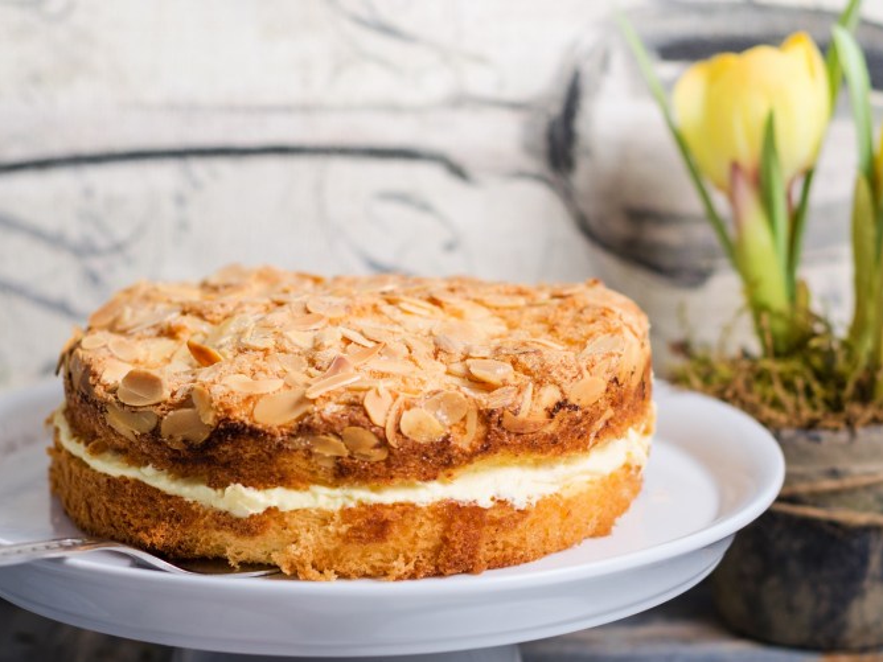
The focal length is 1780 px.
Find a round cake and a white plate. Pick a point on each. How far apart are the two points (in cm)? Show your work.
Round cake: pixel (352, 420), depth ≈ 55.5 cm
White plate: pixel (348, 615), depth ≈ 53.7 cm
Offset in the image plane ≈ 5.8 cm
Depth offset = 55.5 − 53.7 = 1.8 cm
Straight-line distance = √(offset in the image plane² + depth offset²) = √(5.8² + 1.8²) = 6.1 cm
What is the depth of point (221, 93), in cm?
81.6
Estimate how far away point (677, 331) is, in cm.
84.4
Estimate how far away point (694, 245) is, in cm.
83.5
